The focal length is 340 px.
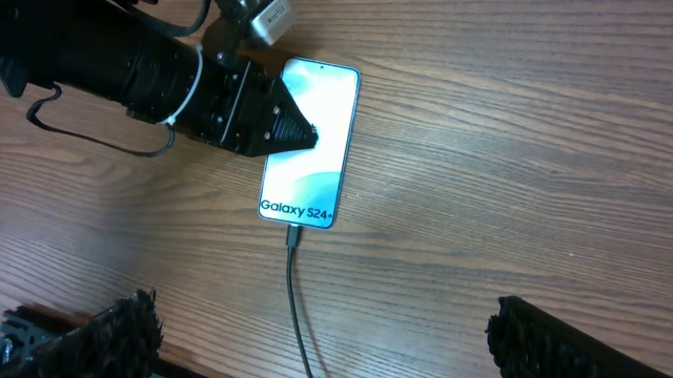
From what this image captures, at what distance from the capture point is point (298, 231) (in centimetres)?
34.2

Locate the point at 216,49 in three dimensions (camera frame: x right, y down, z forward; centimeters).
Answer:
(-8.7, -10.2, 25.2)

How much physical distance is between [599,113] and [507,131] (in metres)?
0.075

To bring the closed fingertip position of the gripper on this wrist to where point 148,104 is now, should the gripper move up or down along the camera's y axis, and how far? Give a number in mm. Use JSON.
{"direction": "up", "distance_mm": 88}

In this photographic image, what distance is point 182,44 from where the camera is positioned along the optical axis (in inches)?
8.95

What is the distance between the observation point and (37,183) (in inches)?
16.51

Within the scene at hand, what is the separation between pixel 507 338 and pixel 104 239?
1.451 feet

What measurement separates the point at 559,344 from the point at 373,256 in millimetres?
264

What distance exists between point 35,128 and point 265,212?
327mm

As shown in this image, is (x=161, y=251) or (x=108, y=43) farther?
(x=161, y=251)

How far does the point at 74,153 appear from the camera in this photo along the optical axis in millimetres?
408

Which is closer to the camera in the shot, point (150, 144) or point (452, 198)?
point (452, 198)

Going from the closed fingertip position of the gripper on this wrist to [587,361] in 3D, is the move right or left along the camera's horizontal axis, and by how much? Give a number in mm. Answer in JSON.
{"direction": "right", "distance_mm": 48}

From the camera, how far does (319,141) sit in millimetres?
336

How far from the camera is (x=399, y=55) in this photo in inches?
12.87

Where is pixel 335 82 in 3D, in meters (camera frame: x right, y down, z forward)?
(0.003, -0.102, 0.332)

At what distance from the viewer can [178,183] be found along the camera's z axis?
378mm

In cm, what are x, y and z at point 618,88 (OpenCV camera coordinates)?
(24.3, -8.4, 28.8)

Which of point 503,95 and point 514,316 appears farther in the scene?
point 503,95

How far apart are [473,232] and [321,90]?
198 millimetres

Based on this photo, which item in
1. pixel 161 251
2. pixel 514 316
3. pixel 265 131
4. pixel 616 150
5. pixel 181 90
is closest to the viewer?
pixel 514 316

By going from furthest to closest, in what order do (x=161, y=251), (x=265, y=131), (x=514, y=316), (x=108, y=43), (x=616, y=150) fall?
(x=161, y=251)
(x=616, y=150)
(x=265, y=131)
(x=108, y=43)
(x=514, y=316)

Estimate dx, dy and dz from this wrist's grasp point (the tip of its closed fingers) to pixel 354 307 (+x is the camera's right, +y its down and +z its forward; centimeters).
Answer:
(2.1, 8.4, 24.2)

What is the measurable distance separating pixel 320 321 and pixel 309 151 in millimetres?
172

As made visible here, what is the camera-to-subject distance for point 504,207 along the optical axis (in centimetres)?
30.7

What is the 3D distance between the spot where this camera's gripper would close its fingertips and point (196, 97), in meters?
0.192

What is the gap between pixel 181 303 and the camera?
1.239 ft
